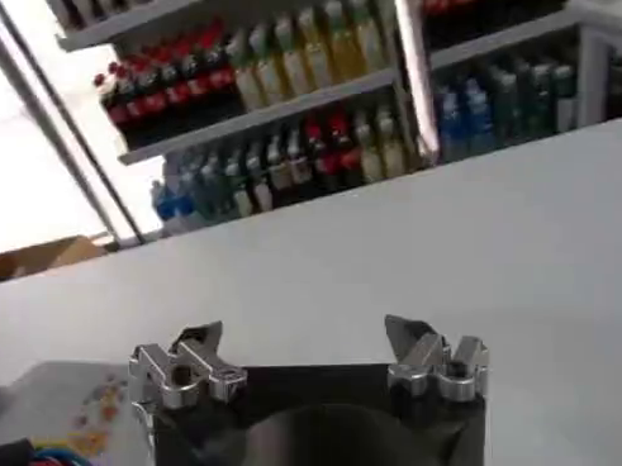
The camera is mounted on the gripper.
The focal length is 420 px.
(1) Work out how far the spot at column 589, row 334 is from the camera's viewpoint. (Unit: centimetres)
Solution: 28.3 centimetres.
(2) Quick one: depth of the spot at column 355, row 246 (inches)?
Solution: 17.5 inches.
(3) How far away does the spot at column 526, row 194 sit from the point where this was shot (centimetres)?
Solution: 42.7 centimetres.
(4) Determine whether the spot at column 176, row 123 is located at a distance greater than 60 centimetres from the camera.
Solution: Yes.
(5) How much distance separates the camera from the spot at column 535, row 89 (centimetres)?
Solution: 118.0 centimetres.
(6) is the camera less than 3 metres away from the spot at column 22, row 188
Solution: Yes.
